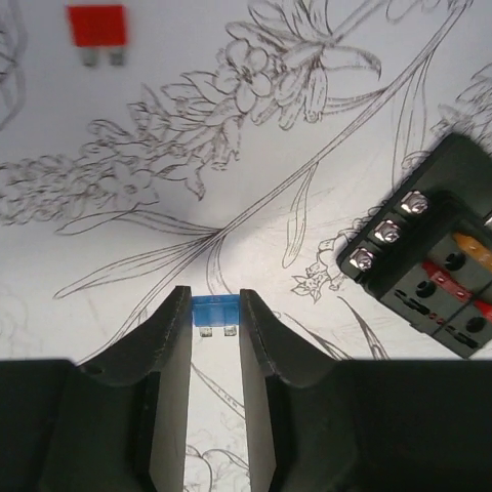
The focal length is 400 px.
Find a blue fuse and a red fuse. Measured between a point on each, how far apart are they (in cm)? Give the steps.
Blue fuse: pixel (214, 312), depth: about 15.1 cm
Red fuse: pixel (98, 26), depth: about 13.5 cm
Offset across the image: about 10.7 cm
Depth offset = 15.1 - 13.5 = 1.6 cm
Total distance = sqrt(offset across the image^2 + depth offset^2) = sqrt(10.7^2 + 1.6^2) = 10.8 cm
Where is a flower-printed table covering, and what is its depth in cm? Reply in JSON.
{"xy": [64, 190], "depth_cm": 16.2}
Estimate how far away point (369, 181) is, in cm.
16.1
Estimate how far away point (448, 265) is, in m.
0.16
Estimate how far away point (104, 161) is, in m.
0.16
